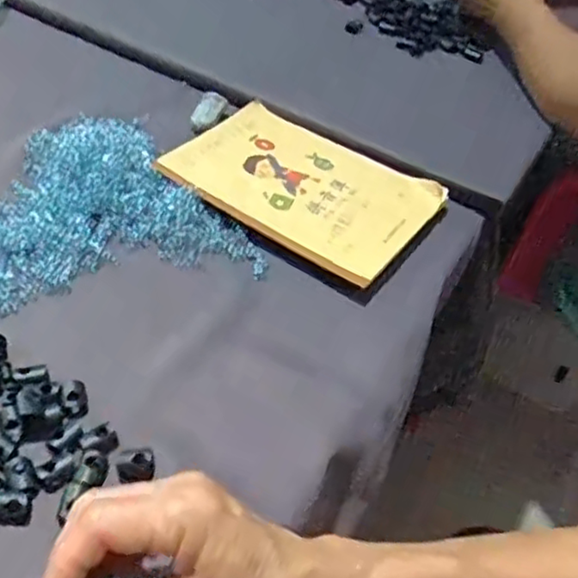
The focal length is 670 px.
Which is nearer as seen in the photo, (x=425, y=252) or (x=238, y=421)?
(x=238, y=421)

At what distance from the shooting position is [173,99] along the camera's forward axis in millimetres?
699

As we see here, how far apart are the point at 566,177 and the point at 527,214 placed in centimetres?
7.2

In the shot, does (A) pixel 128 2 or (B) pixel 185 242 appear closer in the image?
(B) pixel 185 242

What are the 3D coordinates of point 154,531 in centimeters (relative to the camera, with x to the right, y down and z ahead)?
(-5.4, 9.7, 27.2)

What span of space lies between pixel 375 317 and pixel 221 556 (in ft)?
0.84

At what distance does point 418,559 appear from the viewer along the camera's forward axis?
1.024 ft

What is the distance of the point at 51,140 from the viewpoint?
1.889ft

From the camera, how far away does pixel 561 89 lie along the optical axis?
75.3cm

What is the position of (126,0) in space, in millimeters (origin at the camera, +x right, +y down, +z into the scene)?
(-315, -560, 1295)

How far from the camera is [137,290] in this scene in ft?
1.61

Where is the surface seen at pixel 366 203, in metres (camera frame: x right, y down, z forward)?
(0.064, -0.070, 0.552)

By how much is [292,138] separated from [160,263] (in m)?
0.19

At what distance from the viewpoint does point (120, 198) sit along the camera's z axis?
52.7 cm

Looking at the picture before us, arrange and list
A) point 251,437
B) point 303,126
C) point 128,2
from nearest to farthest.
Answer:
point 251,437
point 303,126
point 128,2

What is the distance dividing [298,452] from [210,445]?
6.2 centimetres

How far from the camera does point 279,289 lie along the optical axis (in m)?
0.50

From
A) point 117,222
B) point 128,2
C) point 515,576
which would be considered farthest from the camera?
point 128,2

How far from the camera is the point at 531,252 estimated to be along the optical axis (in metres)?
0.83

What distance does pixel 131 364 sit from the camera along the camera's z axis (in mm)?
477

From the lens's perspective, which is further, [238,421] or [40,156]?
[40,156]

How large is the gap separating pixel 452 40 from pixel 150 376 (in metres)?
0.54

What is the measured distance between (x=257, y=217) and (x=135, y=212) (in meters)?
0.10
